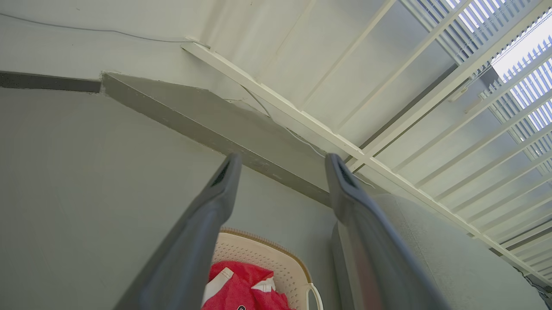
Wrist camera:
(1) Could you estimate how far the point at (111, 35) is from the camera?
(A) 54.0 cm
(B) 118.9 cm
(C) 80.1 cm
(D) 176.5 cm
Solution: A
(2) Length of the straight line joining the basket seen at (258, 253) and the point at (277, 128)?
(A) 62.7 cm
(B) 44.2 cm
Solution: A
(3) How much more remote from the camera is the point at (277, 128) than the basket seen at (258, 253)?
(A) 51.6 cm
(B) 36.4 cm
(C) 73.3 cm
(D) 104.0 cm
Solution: A
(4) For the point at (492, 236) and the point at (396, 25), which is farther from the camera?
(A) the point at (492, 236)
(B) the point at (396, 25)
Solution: A
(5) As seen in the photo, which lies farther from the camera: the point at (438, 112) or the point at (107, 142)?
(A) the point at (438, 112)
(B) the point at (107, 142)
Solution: A
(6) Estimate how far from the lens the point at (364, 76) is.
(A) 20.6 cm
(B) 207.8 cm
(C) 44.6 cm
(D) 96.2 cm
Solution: D
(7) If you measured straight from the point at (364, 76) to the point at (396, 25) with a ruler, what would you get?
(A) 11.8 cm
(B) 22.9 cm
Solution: B
